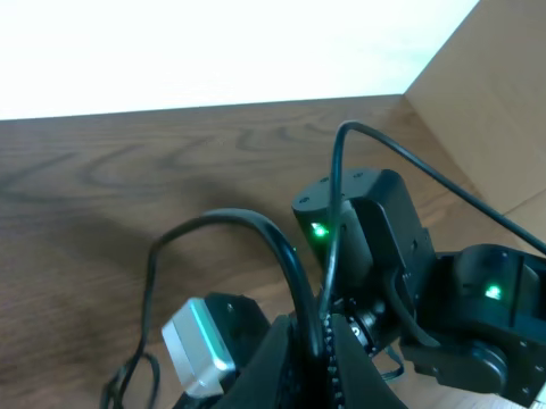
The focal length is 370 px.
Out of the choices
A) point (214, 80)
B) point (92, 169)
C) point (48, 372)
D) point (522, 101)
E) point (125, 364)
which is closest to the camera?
point (48, 372)

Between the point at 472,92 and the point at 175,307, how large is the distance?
0.794 meters

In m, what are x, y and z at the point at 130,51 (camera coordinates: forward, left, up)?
(0.503, 0.186, 0.201)

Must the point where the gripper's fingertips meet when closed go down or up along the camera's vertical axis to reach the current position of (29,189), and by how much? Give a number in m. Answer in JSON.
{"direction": "up", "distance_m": 0.052}

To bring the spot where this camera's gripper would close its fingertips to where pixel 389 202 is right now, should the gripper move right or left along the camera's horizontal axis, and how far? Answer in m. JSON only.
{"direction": "right", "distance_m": 0.054}

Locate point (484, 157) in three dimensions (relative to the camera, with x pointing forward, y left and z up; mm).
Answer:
(838, -507, 114)

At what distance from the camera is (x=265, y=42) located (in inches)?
23.63

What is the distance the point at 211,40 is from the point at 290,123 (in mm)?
231

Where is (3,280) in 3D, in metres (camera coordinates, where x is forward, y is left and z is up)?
(0.405, 0.274, -0.078)

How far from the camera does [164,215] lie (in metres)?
0.513

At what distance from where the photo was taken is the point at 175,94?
1.985 ft

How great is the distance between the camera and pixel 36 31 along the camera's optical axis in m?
0.431

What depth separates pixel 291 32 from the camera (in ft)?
1.993

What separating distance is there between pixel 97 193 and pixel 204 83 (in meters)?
0.245

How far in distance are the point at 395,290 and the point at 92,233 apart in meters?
0.387

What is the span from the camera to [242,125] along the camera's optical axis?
2.194 feet

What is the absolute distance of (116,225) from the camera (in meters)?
0.481

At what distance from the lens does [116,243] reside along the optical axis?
46.8 centimetres

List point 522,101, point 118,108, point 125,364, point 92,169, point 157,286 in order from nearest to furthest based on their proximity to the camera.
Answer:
1. point 125,364
2. point 157,286
3. point 92,169
4. point 118,108
5. point 522,101

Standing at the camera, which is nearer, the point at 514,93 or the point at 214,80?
the point at 214,80

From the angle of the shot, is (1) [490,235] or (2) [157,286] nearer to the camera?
(2) [157,286]

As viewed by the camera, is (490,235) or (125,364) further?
(490,235)

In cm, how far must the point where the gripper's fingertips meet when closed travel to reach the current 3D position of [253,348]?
10.2

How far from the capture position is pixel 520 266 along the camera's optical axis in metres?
0.203

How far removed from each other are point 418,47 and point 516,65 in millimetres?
215

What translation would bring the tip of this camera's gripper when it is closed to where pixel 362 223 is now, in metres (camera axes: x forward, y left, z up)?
(0.108, -0.041, 0.023)

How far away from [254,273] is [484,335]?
362mm
